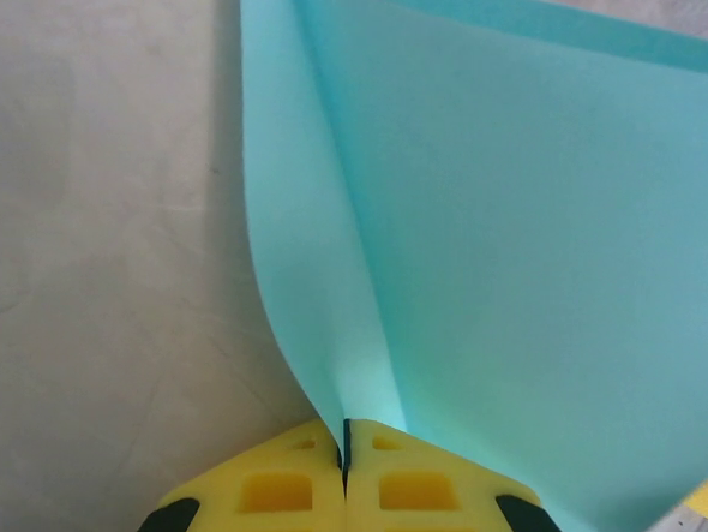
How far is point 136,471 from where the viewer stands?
7.0 centimetres

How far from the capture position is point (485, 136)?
89 mm

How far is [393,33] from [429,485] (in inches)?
2.91

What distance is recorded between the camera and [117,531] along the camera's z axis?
70mm

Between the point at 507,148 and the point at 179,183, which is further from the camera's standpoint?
the point at 507,148

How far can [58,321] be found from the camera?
0.059 metres

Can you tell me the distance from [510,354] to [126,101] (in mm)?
85

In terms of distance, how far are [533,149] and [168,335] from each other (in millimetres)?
73

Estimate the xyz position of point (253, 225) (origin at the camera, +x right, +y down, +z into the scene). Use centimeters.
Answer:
(-1.6, -0.6, 7.5)

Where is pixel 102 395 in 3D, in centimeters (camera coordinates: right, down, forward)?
(-3.5, 1.8, 6.5)

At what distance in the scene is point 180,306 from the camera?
0.229 feet

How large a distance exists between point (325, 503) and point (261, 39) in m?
0.066

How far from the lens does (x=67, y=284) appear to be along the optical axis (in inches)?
2.33

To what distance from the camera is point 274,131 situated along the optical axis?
0.073 metres

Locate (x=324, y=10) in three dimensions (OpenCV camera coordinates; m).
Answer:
(-0.005, -0.040, 0.074)

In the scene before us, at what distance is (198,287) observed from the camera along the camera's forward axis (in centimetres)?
7.1

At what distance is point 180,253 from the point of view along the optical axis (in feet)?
0.223

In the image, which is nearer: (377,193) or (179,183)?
(179,183)

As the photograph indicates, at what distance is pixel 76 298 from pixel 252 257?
26 millimetres
